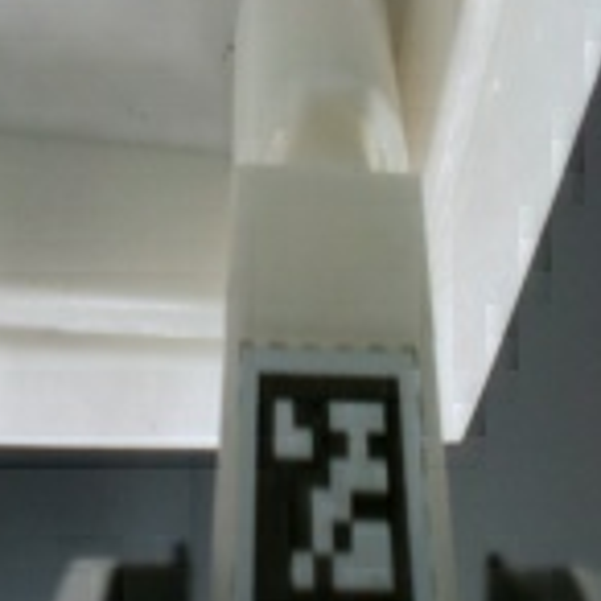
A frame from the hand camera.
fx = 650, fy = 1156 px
| pixel (335, 67) depth from viewpoint | 114 millimeters. |
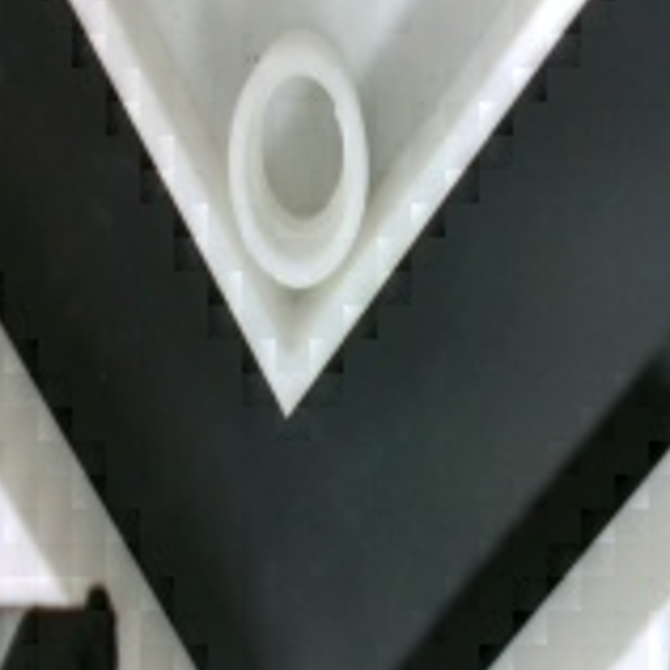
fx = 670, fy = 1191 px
| pixel (120, 57) depth from viewpoint | 152 millimeters. |
